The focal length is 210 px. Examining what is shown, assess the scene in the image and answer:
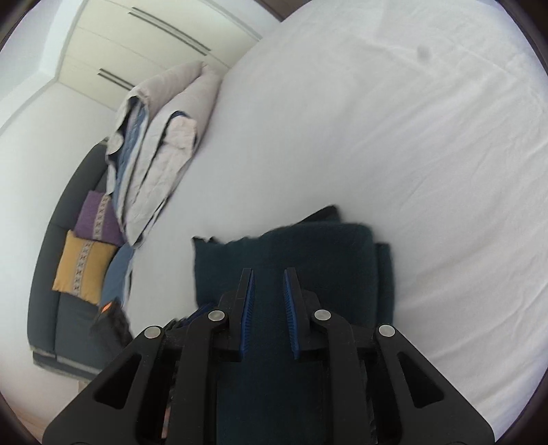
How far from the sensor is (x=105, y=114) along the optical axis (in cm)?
174.1

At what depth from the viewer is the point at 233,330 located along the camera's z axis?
7.6cm

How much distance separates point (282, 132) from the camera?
33.5cm

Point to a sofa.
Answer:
[51, 274]

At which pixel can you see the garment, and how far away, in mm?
[308, 253], 165 mm

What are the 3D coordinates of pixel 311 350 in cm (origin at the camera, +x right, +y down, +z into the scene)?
(1.6, 4.9, 6.7)

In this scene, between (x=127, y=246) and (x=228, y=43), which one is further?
(x=228, y=43)

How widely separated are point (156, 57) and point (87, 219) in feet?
6.24

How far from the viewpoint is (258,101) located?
1.542 feet

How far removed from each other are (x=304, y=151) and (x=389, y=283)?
8.08 inches

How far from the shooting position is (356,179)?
0.20 m

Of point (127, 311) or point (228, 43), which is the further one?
point (228, 43)

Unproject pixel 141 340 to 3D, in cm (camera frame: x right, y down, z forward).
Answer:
(-5.0, 4.7, 6.2)

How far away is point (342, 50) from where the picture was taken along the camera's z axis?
304 mm

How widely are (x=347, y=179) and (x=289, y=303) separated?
0.16 meters

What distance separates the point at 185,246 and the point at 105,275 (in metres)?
1.08

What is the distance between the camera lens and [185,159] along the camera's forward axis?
0.65 metres

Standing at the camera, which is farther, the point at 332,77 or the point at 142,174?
the point at 142,174

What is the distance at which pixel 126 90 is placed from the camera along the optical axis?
174.1cm
